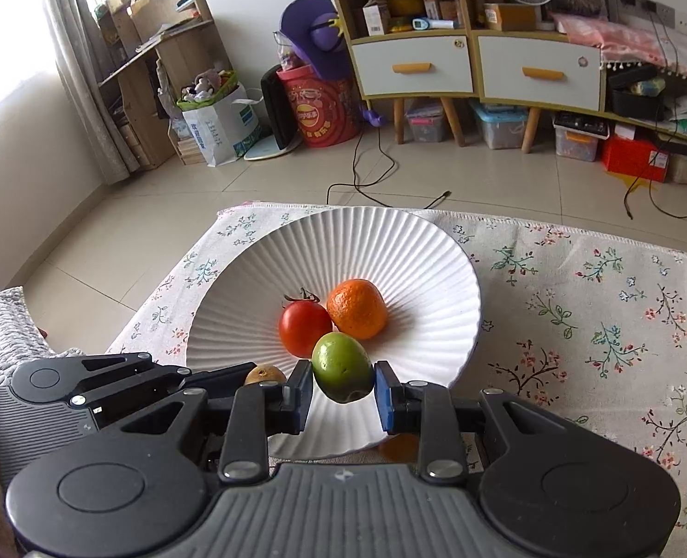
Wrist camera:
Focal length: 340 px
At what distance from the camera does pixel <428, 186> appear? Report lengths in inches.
36.7 inches
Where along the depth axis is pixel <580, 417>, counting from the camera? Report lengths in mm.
163 millimeters
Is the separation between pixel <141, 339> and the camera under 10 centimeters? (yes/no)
no
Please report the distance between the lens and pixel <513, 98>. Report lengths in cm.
80.7 centimeters
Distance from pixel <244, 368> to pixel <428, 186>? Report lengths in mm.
866 millimeters
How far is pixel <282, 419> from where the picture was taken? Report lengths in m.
0.093 meters
